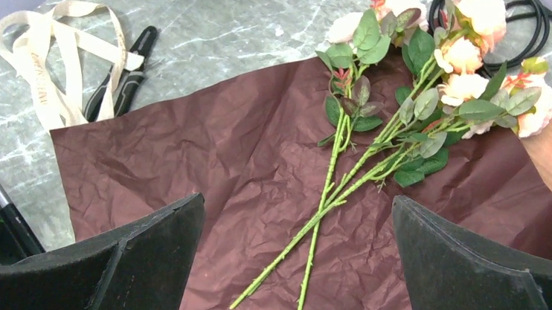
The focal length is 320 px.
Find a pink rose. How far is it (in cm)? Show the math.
Position in the image: (459, 59)
Endpoints: (440, 67), (479, 50)
Span in pixels = √((479 − 440)² + (67 − 50)²) = 43 px
Actual span ≈ 4.9 cm
Distance from the camera = focal length × actual span / span in pixels = 320 × 4.9 / 43 = 36.5 cm
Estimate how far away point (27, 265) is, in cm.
6.9
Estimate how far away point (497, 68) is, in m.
0.42
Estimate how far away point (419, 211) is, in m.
0.12
